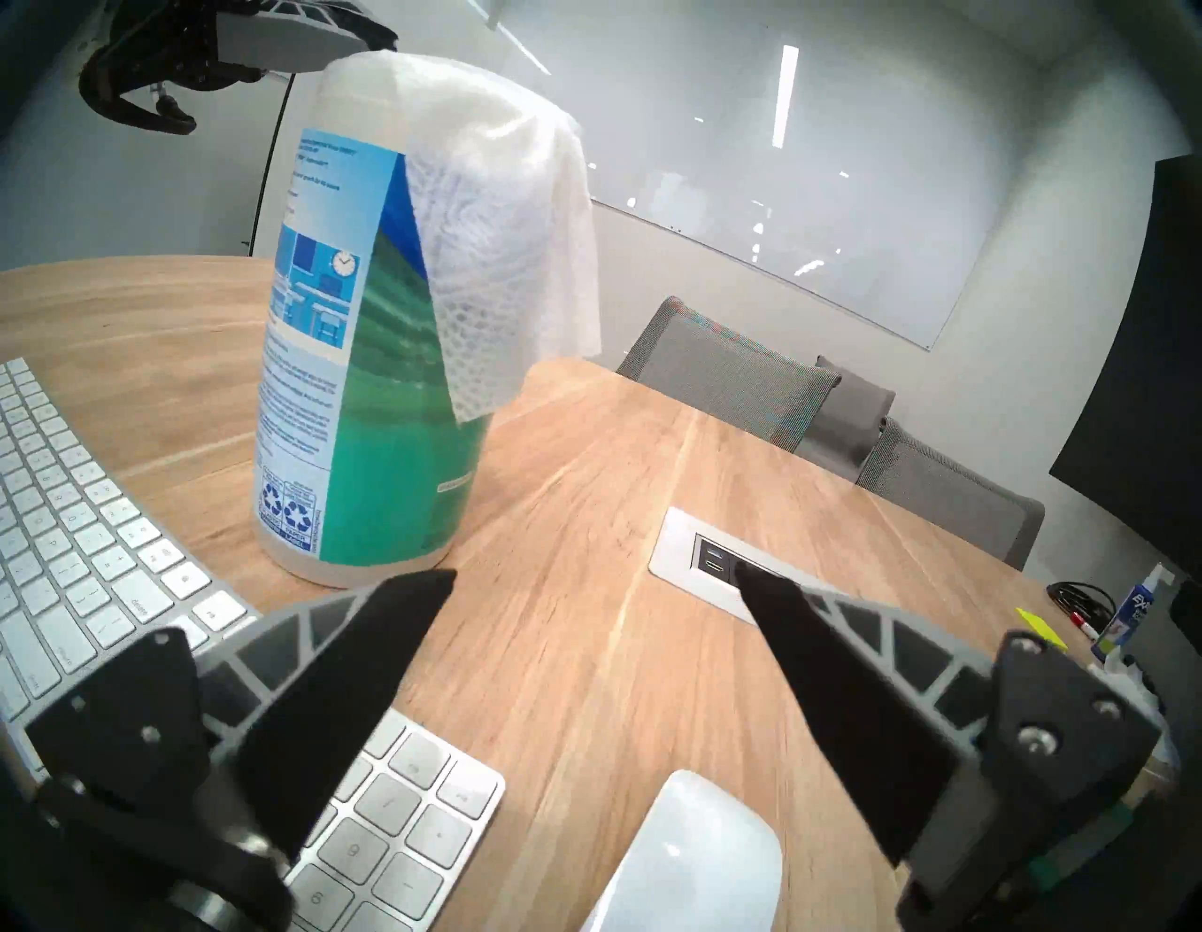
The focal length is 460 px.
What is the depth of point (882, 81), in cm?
186.4
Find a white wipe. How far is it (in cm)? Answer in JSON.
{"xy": [494, 157], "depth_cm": 13.3}
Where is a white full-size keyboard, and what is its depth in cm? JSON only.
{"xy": [394, 842], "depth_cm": 11.6}
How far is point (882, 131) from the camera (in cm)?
194.7
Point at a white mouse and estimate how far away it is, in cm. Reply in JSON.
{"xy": [698, 868], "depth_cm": 13.5}
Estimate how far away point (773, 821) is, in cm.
17.5
